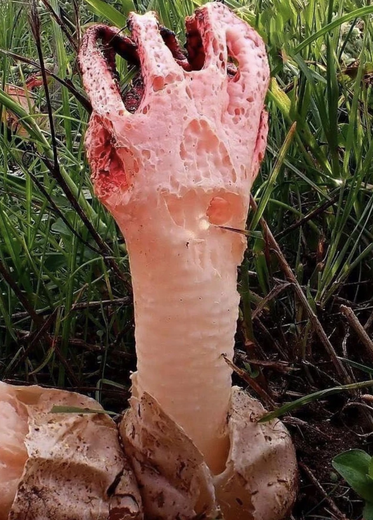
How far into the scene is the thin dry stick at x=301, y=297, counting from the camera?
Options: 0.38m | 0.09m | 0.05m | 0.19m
0.19m
